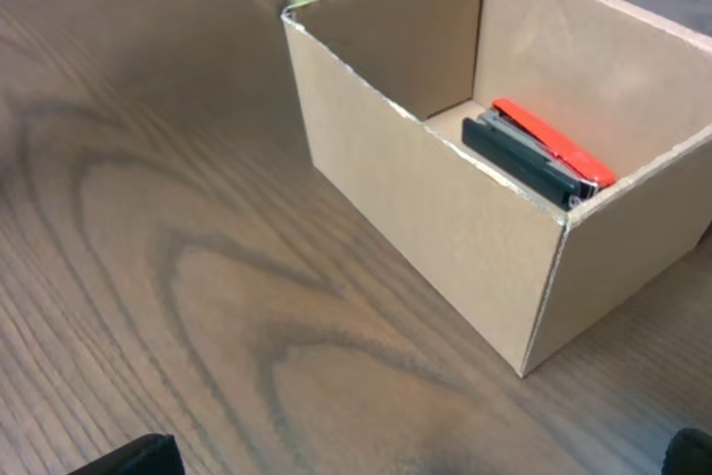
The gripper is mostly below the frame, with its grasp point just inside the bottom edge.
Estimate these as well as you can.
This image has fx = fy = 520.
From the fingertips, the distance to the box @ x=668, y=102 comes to 0.235 m.
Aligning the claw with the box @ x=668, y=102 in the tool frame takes 0.123 m to the right and 0.048 m up.
